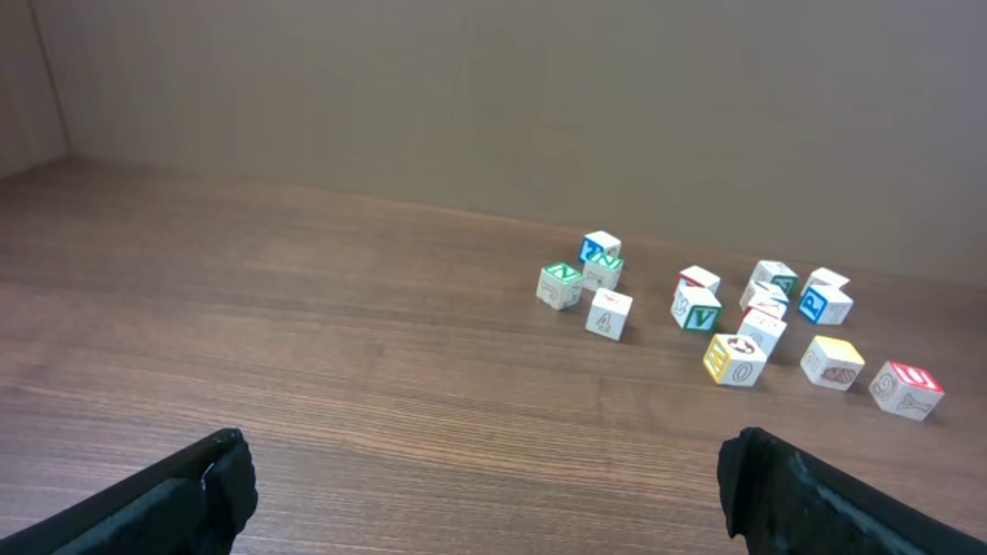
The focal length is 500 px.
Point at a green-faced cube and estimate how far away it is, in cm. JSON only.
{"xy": [560, 279], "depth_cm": 44.4}
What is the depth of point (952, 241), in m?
0.61
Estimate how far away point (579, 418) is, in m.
0.34
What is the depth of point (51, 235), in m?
0.45
